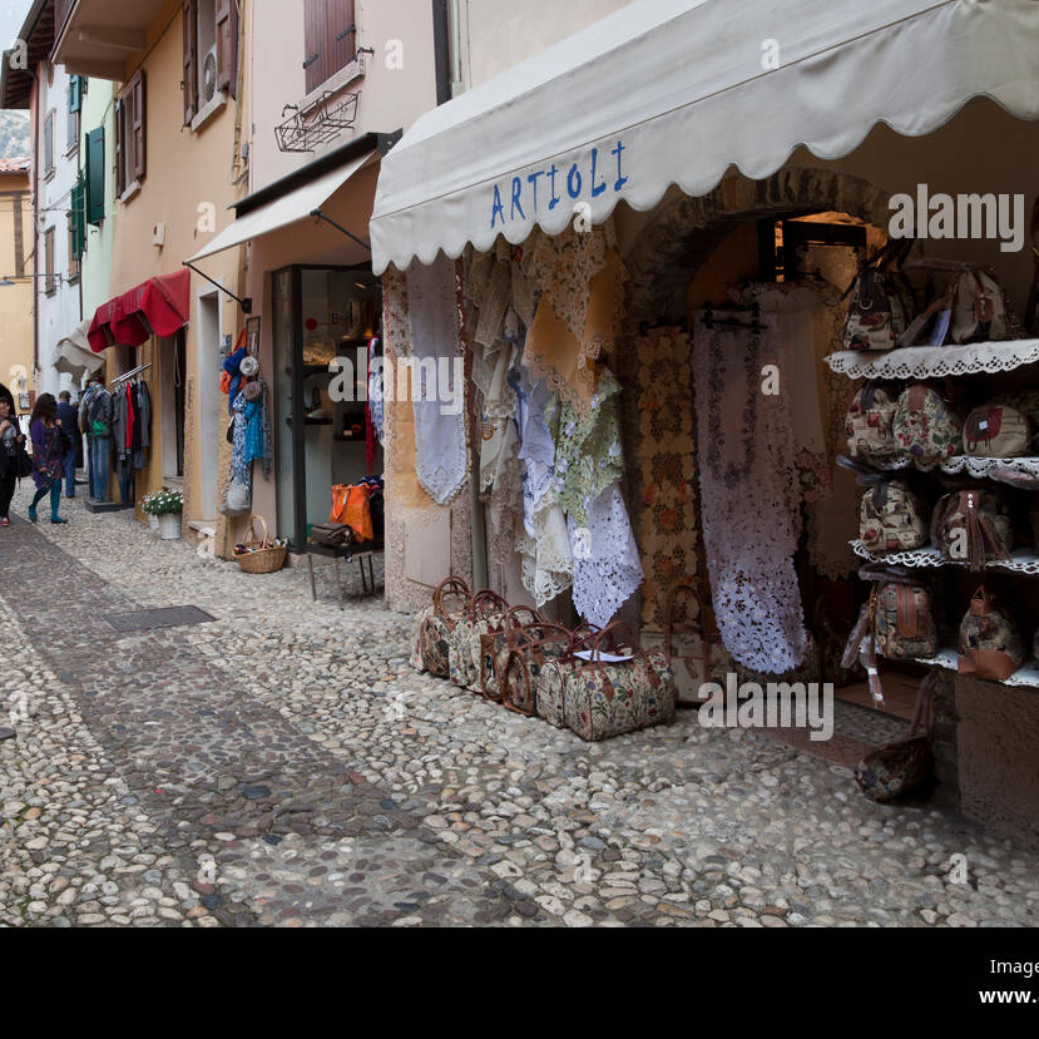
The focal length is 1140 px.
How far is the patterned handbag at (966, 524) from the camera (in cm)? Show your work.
Edge pixels: (931, 528), (1012, 528)
Physical span ≈ 23.5 cm
Span in pixels = 1012 - 931 = 81 px
Distance = focal length * physical span / span in pixels = 1140 * 23.5 / 81 = 330.7 cm
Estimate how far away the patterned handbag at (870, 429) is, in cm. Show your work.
Edge pixels: (868, 383), (872, 465)
Physical span ≈ 26.0 cm
Span in pixels = sqrt((872 - 868)^2 + (465 - 383)^2) = 82 px
Distance = focal length * physical span / span in pixels = 1140 * 26.0 / 82 = 361.5 cm
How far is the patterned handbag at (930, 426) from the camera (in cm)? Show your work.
Edge pixels: (926, 383), (926, 470)
Physical span ≈ 26.3 cm
Span in pixels = 470 - 383 = 87 px
Distance = focal length * physical span / span in pixels = 1140 * 26.3 / 87 = 344.6 cm
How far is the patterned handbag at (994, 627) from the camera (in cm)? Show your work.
Edge pixels: (984, 584), (984, 679)
Physical span ≈ 28.0 cm
Span in pixels = 679 - 584 = 95 px
Distance = focal length * physical span / span in pixels = 1140 * 28.0 / 95 = 336.0 cm
